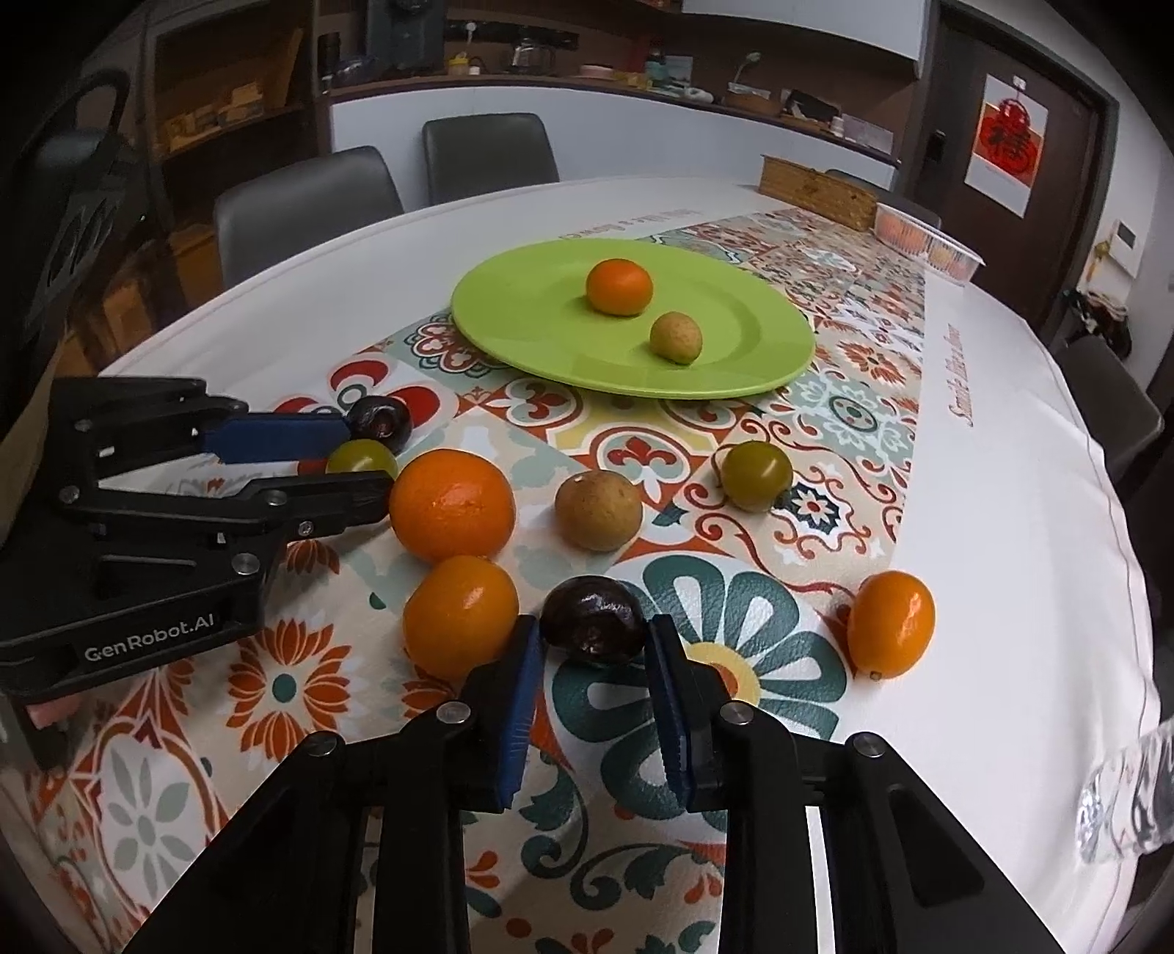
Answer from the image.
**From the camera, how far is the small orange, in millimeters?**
116mm

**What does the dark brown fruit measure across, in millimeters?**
28mm

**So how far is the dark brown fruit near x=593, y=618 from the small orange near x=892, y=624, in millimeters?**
94mm

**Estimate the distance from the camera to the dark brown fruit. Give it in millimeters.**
114mm

